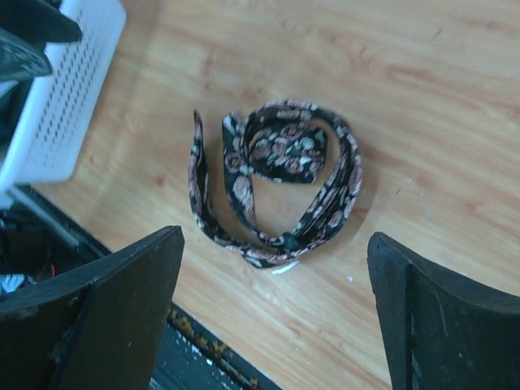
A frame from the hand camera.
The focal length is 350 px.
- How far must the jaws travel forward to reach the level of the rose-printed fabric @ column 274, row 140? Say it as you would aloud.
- Twenty-one centimetres.
